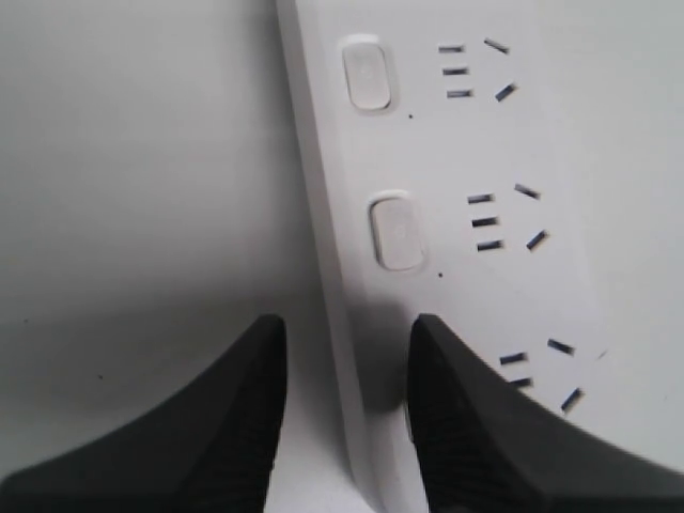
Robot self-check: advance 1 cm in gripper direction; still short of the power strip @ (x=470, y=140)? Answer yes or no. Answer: Yes.
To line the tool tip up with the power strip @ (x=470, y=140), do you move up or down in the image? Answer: Up.
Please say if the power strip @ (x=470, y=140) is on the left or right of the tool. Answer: Right.
